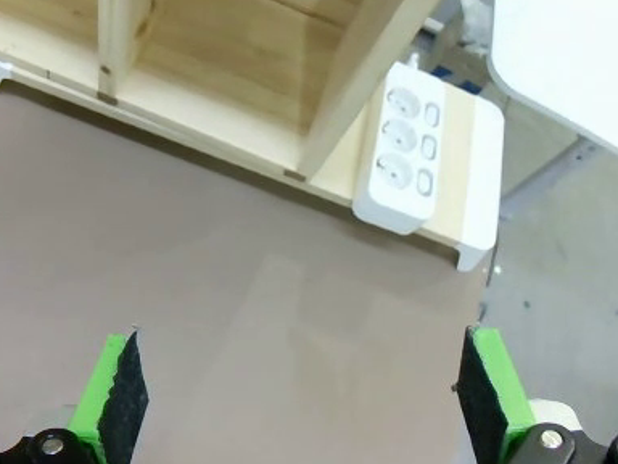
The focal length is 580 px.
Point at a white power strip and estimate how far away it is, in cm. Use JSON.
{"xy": [399, 179], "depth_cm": 53.5}
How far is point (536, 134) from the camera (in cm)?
198.9
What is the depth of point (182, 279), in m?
0.53
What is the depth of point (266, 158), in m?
0.53
